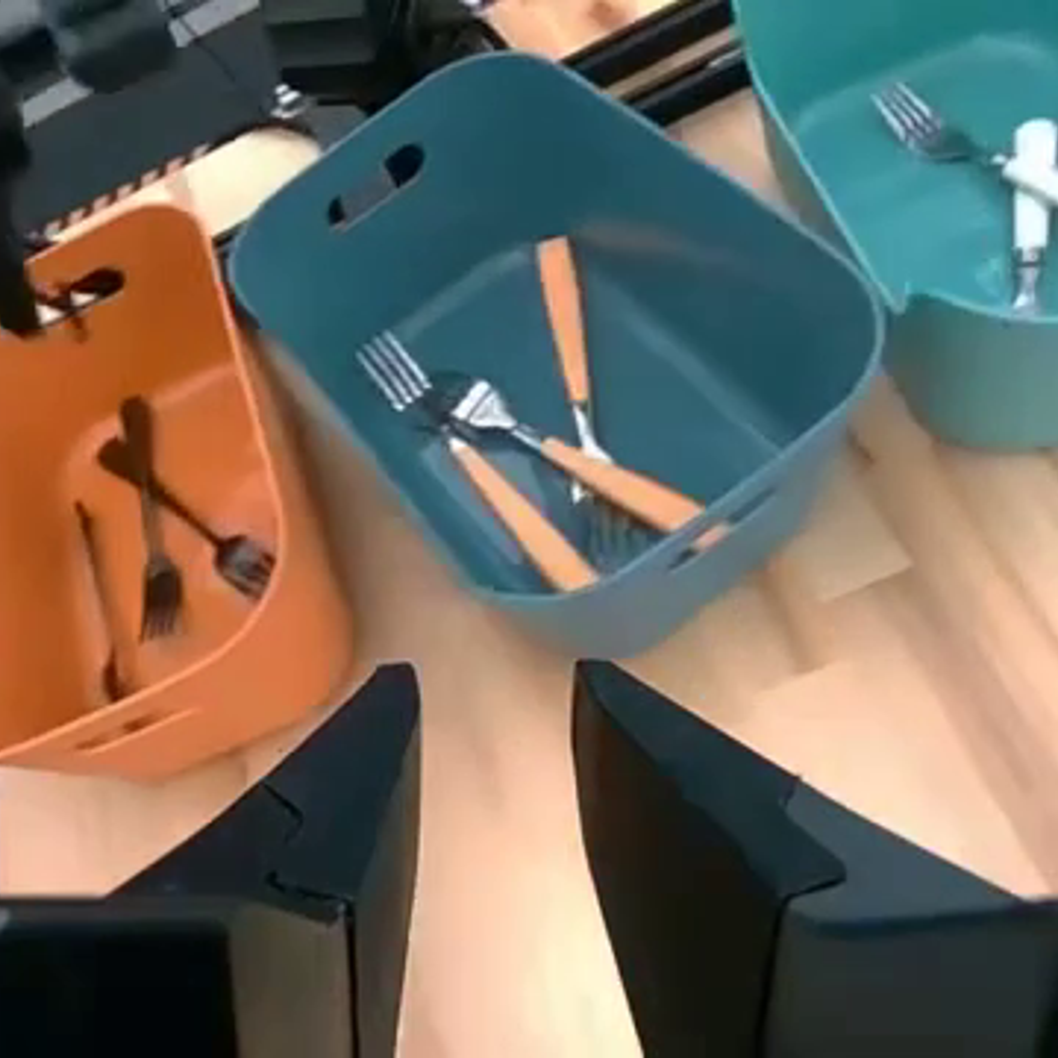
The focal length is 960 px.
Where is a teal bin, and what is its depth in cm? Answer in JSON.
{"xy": [504, 160], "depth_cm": 50.0}
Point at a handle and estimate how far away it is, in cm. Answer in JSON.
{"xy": [556, 559], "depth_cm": 45.2}
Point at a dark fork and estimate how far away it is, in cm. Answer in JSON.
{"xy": [139, 421], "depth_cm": 58.6}
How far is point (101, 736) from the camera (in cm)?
39.3
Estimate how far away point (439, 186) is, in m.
0.501
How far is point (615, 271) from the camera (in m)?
0.505
